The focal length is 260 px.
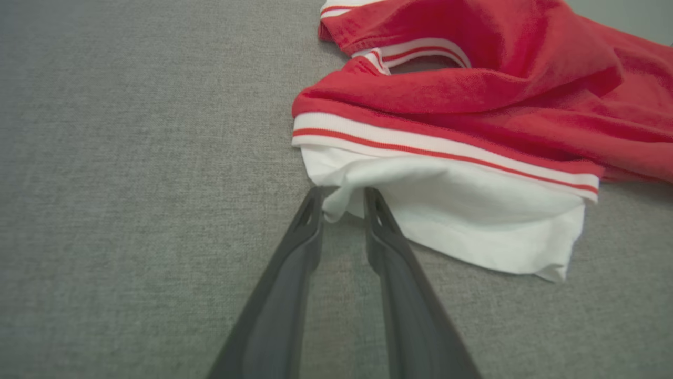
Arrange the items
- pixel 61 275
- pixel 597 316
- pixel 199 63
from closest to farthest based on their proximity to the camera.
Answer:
pixel 61 275 < pixel 597 316 < pixel 199 63

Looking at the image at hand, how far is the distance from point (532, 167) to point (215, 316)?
163mm

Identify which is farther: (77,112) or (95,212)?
(77,112)

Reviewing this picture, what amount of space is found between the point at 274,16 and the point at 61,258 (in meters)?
0.209

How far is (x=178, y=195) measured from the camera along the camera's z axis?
111 mm

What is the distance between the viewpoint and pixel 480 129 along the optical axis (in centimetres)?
13.8

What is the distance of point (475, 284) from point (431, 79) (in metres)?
0.097

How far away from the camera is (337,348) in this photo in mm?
93

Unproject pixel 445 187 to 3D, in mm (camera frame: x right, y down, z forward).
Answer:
(47, 3, 110)

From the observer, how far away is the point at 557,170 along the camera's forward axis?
0.132m

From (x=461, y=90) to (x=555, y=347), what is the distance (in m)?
0.121

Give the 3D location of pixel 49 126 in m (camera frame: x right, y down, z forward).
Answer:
(-0.143, -0.028, 0.121)

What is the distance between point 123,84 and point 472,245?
7.99 inches

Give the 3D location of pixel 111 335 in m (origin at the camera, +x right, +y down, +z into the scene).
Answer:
(-0.077, 0.053, 0.084)

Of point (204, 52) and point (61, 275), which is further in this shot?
point (204, 52)

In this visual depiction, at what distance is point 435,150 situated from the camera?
133 millimetres

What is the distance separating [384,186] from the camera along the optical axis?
0.105 m

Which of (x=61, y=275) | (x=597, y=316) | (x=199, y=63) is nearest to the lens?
(x=61, y=275)

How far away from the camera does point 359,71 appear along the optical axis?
145 mm

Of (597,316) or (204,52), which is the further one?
(204,52)

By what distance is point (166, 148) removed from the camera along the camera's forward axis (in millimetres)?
122

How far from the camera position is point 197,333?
8.8 cm

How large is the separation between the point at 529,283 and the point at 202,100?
188mm
